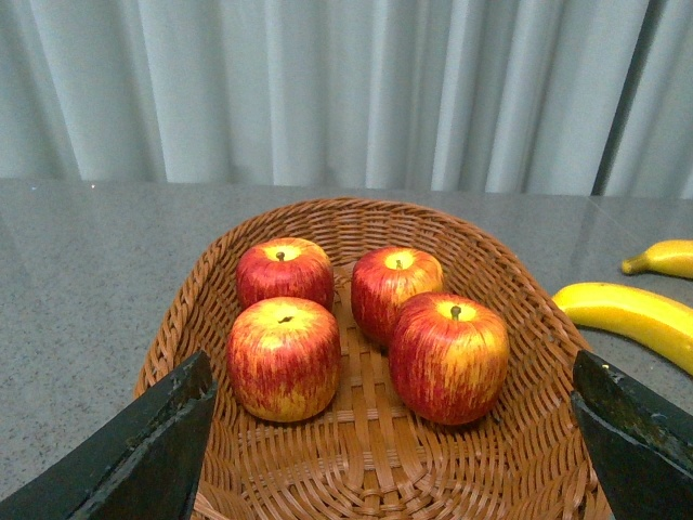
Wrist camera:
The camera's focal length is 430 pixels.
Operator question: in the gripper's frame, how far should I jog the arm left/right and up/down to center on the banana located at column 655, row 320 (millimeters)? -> Move the gripper 229 mm right and 130 mm down.
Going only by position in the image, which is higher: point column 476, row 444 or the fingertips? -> In the image, the fingertips appear higher than point column 476, row 444.
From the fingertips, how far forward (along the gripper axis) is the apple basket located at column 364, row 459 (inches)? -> 3.0 in along the approach axis.
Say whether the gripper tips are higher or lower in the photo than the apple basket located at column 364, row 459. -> In the photo, the gripper tips appear higher than the apple basket located at column 364, row 459.
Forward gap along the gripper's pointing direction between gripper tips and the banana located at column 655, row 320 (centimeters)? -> The banana located at column 655, row 320 is 18.6 cm ahead.
